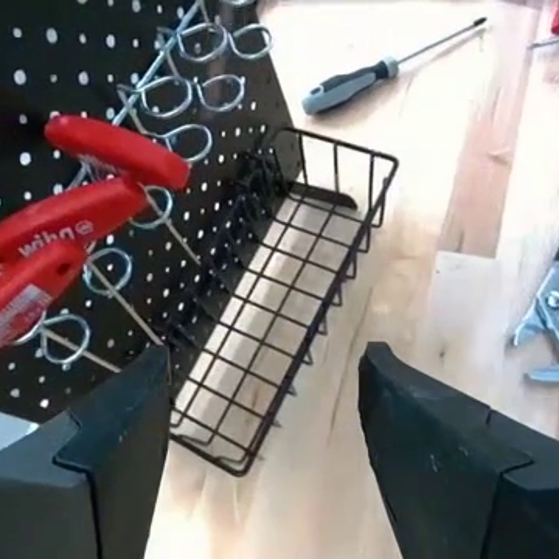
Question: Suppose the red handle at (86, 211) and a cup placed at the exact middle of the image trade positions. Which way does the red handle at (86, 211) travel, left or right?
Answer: right

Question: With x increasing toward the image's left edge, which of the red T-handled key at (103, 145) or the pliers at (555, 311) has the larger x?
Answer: the red T-handled key

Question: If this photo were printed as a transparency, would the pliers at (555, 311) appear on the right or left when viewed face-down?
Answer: left

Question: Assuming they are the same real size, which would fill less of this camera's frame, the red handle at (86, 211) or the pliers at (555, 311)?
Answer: the pliers

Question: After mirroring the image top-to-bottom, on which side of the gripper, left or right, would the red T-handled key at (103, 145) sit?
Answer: left

